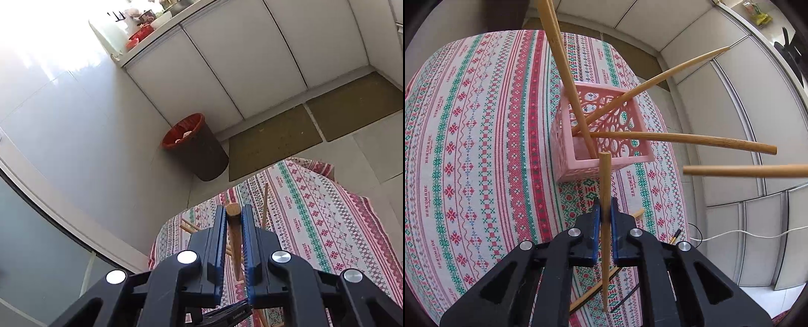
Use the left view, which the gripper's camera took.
Prompt: how far the red-lined bin near [197, 145] from pixel [202, 216]
Use m.
Response: approx. 0.509 m

Prompt: how far pixel [289, 81] from pixel [113, 252]
Use m.
Response: approx. 1.122 m

Prompt: how far pixel [370, 79] from pixel [364, 130]
Use m.
Response: approx. 0.421 m

Prompt: how far pixel [269, 126] from pixel [391, 279]
Use m.
Response: approx. 1.090 m

Prompt: Which is farther from the spot the photo was taken from, the red-lined bin near [197, 145] or pixel [391, 279]?
Response: the red-lined bin near [197, 145]

Prompt: How far does pixel [289, 81] lie from the point of view of this shot? Use m.
Response: approx. 1.107 m

Prompt: What is the distance between the camera and pixel [370, 79]? Use m.
Response: approx. 0.957 m

Prompt: Pixel [113, 252] closer than 1.5 m to the lens?
Response: yes

